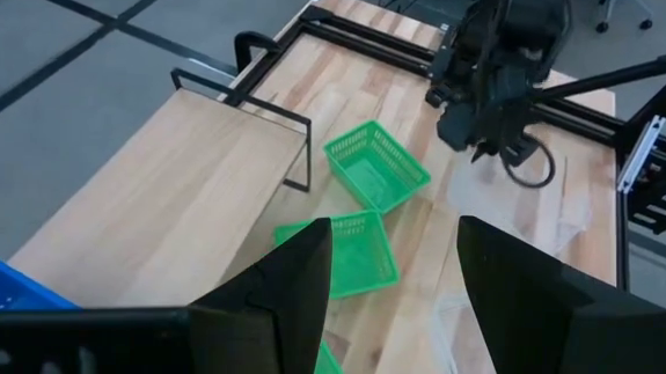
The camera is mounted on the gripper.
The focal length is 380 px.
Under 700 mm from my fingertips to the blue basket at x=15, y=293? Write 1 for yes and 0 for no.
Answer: 1
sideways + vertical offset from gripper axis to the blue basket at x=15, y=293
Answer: 315 mm to the left, then 160 mm down
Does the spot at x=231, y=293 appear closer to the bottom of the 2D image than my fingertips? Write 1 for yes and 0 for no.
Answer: 1
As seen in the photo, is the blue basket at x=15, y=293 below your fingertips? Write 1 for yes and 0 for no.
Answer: 1
